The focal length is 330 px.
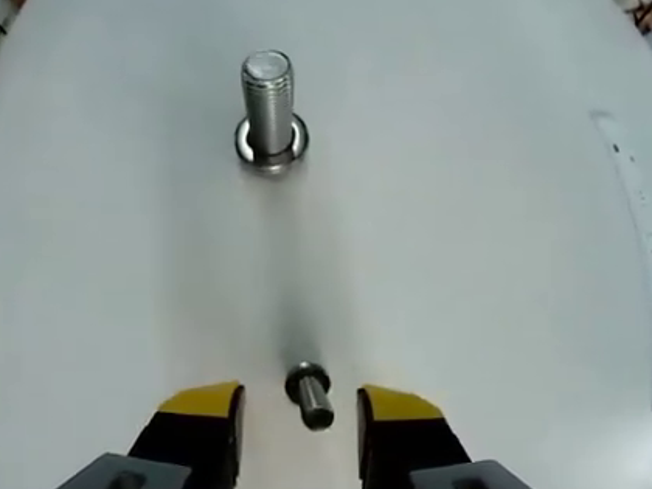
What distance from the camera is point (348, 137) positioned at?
17.3 centimetres

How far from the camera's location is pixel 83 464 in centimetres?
11.3

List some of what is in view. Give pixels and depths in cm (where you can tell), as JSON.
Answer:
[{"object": "ring", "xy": [272, 146]}, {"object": "large bolt", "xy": [270, 100], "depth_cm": 10.9}, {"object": "small bolt", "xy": [309, 396]}]

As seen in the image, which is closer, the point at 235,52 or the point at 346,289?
the point at 346,289

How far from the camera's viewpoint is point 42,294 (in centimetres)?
13.2

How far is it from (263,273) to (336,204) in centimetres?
5.0

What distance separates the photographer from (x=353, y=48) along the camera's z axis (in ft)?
0.628

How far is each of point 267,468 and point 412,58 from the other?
0.847ft

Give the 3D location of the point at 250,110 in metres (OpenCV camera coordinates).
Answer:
(-0.029, -0.053, 0.121)

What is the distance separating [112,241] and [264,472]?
0.141m

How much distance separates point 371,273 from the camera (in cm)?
15.7

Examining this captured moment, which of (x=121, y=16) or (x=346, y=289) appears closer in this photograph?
(x=346, y=289)

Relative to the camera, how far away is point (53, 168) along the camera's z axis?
0.149 meters

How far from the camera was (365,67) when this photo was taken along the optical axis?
0.617 ft

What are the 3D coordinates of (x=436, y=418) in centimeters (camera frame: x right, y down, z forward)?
(3.3, 5.0, 8.2)

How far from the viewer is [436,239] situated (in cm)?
16.6

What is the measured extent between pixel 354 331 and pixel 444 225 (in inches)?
2.87
